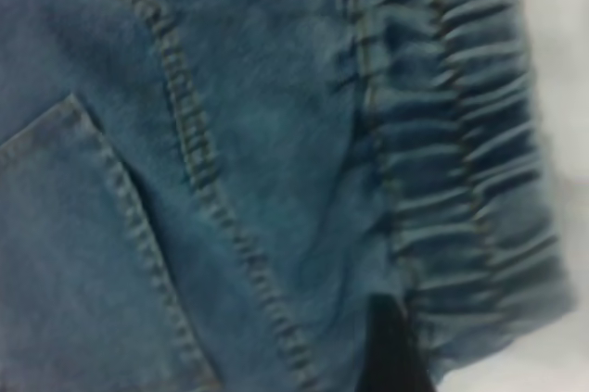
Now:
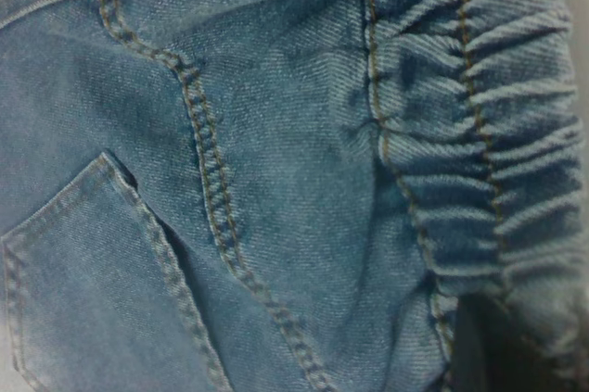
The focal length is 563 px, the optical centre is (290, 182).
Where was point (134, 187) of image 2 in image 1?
[102, 132]
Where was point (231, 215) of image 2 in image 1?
[209, 156]
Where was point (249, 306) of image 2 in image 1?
[213, 240]
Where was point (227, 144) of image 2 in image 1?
[205, 92]
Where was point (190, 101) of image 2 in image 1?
[164, 51]
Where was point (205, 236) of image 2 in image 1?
[180, 176]
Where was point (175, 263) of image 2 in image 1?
[138, 206]
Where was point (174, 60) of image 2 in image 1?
[153, 10]
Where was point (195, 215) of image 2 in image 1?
[170, 157]
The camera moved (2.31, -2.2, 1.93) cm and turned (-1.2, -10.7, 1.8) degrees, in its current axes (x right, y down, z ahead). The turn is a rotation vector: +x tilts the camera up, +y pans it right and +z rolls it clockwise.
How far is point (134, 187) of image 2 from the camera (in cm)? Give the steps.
Same point in image 1: (102, 132)
Lens distortion: small
Without the rotation = (102, 132) rotated by (1.2, 10.7, -1.8) degrees = (211, 127)
Disparity in x = 211 - 134 = 77 px
Pixels from centre = 211 - 290 = -79 px
Depth = (focal length * move right - pixels from centre * move ahead) / disparity = (563 * 2.31 - (-79) * 1.93) / 77 = (1300.53 - (-152.47)) / 77 = 1453 / 77 = 18.9 cm
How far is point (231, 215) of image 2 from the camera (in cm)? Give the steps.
Same point in image 1: (209, 156)
Lens distortion: small
Without the rotation = (209, 156) rotated by (1.2, 10.7, -1.8) degrees = (314, 145)
Disparity in x = 314 - 231 = 83 px
Pixels from centre = 314 - 290 = 24 px
Depth = (focal length * move right - pixels from centre * move ahead) / disparity = (563 * 2.31 - 24 * 1.93) / 83 = (1300.53 - 46.32) / 83 = 1254.21 / 83 = 15.1 cm
